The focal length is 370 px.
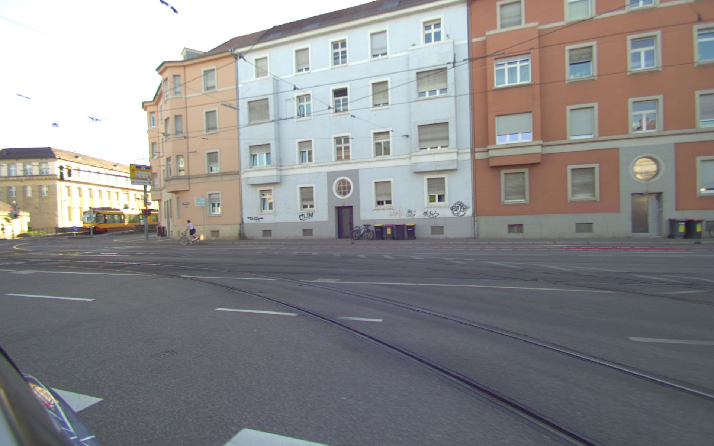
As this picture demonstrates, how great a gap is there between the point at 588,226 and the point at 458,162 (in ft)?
26.8

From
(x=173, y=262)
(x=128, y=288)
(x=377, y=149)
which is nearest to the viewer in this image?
(x=128, y=288)

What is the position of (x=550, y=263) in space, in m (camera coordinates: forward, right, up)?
(10.93, 5.86, -1.19)

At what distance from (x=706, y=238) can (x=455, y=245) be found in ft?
40.5

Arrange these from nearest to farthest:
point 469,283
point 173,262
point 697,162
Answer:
point 469,283, point 173,262, point 697,162

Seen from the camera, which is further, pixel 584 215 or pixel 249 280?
pixel 584 215

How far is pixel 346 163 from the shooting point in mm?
26524

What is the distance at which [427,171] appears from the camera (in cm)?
2396

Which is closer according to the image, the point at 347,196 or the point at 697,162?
the point at 697,162

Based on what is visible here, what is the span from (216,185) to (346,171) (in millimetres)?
11692

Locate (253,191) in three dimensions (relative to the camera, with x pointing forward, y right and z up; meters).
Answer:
(29.60, -7.85, 2.31)

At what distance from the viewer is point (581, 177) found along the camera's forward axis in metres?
21.5

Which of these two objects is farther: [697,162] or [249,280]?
[697,162]

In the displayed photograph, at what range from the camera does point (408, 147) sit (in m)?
25.0

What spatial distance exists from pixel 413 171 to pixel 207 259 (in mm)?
14199

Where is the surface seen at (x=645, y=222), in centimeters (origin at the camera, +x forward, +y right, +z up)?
(2071, 1641, -2)

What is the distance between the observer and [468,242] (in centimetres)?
2227

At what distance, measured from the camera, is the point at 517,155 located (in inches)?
866

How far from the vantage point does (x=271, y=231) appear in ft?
95.2

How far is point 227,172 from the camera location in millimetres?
30580

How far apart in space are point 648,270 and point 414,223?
1610 centimetres

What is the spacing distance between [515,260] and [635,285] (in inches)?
183

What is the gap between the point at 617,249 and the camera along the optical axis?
16.0 metres
